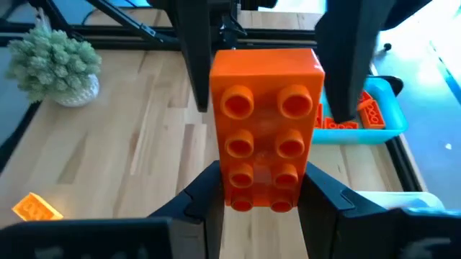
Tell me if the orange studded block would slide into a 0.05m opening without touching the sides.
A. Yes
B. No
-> A.
